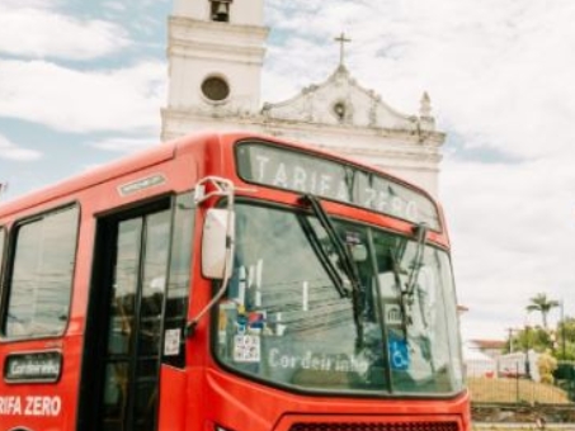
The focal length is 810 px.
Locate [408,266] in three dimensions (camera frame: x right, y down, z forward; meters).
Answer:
(0.86, 0.36, 5.71)

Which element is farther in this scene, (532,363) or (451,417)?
(532,363)

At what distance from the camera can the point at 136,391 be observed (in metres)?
5.23

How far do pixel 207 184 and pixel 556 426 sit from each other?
26914 millimetres

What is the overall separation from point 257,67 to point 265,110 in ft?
7.22

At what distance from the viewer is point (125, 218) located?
5.87 meters

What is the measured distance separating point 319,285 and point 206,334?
31.7 inches

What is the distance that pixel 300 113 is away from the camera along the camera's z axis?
4219 centimetres

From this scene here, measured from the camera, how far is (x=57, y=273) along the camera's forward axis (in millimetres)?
6274

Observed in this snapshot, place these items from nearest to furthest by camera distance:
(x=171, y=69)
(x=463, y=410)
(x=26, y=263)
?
1. (x=463, y=410)
2. (x=26, y=263)
3. (x=171, y=69)

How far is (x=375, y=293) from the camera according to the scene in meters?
5.30

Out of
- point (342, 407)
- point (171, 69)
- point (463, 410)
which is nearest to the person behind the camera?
point (342, 407)

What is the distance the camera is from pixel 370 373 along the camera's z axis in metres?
5.05

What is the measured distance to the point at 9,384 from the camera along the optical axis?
21.1 ft

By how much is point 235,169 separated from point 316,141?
36357 millimetres

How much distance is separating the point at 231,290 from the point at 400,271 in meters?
1.40

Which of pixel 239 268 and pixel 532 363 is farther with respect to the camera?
pixel 532 363

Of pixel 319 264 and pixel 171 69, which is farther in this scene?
pixel 171 69

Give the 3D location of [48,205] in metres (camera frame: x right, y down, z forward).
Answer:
(-1.92, -0.08, 6.67)

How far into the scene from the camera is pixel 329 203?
546 centimetres

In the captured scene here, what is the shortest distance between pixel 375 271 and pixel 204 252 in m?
1.32

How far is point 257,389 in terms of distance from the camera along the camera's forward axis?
4.59 meters

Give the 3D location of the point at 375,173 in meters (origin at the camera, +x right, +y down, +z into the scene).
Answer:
(0.65, -0.32, 5.98)
